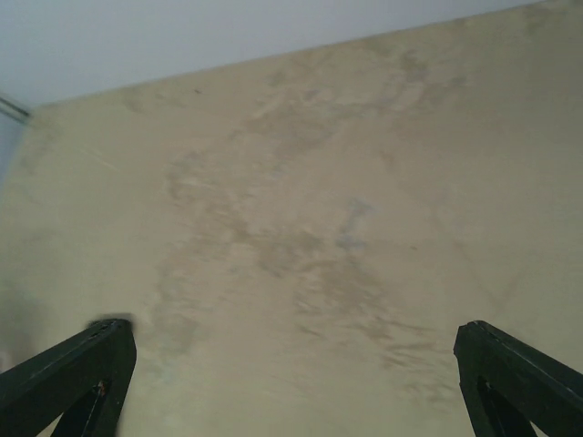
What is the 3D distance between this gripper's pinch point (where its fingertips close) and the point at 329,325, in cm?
25.7

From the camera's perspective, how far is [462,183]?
13.13 inches

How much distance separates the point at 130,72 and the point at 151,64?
2.10 inches

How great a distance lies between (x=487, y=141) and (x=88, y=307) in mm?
524

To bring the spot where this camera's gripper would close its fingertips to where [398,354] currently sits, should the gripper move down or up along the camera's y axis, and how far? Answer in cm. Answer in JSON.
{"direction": "down", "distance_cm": 8.6}

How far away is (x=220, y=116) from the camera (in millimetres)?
501

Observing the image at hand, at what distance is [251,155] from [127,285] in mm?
237

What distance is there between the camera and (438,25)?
1.323ft

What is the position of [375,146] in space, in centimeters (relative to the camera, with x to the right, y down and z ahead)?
(9.1, -7.6, 38.5)

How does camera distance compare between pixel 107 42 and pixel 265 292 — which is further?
pixel 107 42

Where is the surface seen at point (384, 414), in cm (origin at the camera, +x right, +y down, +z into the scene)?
(7.8, 16.6, 29.6)

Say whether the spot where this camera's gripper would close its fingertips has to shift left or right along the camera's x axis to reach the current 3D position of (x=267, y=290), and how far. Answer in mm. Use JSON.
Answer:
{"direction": "left", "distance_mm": 26}

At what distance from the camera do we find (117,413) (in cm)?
8.8

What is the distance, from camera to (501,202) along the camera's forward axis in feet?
1.030

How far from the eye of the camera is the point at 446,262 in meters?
0.316

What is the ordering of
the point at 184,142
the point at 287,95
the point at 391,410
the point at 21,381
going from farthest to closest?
1. the point at 184,142
2. the point at 287,95
3. the point at 391,410
4. the point at 21,381

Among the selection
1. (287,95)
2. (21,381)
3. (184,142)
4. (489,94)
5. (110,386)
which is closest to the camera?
(21,381)

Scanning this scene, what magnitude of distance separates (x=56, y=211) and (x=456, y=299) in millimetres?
611

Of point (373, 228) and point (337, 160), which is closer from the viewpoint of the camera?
point (373, 228)

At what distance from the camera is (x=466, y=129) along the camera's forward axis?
0.349m

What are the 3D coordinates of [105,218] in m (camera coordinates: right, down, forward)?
(-0.280, 0.002, 0.532)

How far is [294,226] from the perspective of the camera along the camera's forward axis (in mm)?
393

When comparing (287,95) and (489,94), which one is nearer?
(489,94)

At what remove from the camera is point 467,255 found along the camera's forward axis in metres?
0.311

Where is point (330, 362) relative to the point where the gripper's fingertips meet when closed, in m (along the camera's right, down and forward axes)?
(0.035, 0.102, 0.233)

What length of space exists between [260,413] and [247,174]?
0.870ft

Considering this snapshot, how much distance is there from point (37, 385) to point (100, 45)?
2.021 ft
